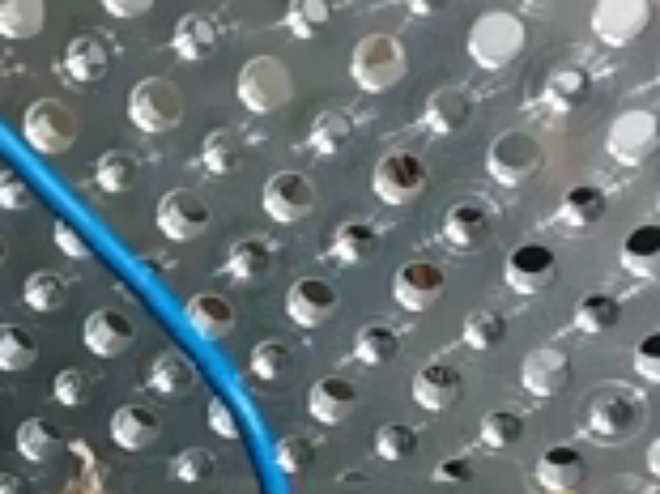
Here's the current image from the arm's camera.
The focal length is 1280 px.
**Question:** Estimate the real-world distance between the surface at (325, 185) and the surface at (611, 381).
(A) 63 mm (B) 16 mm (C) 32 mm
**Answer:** (A) 63 mm

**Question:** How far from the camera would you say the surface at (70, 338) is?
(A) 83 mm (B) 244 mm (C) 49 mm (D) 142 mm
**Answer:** (B) 244 mm

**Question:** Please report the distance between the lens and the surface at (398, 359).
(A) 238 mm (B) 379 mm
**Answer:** (A) 238 mm

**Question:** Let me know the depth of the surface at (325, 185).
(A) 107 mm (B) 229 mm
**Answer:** (B) 229 mm

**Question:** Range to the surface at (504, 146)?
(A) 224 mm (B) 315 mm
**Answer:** (A) 224 mm

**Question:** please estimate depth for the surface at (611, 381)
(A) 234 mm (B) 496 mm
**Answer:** (A) 234 mm

